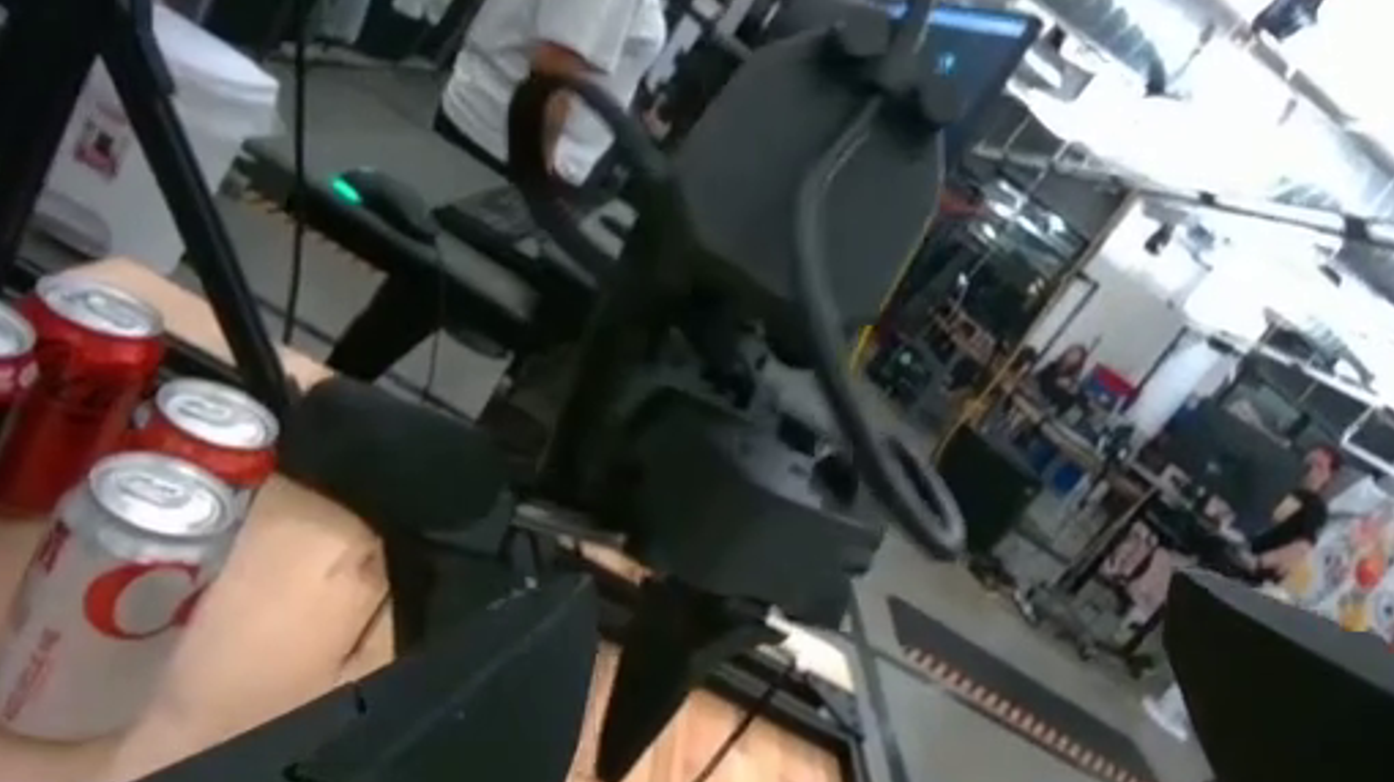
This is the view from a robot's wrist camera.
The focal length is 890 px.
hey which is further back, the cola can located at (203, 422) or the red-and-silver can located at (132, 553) The cola can.
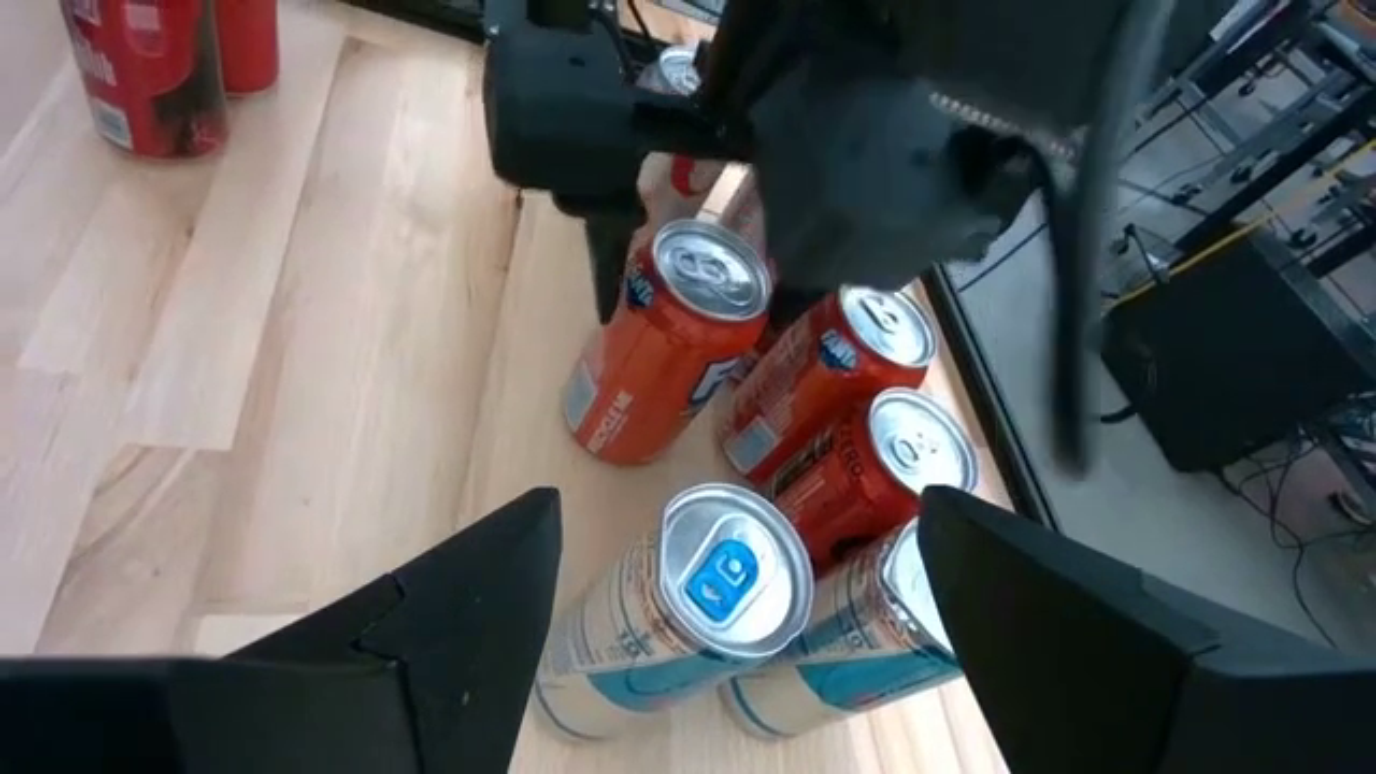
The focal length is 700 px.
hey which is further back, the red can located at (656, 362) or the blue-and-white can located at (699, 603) The red can.
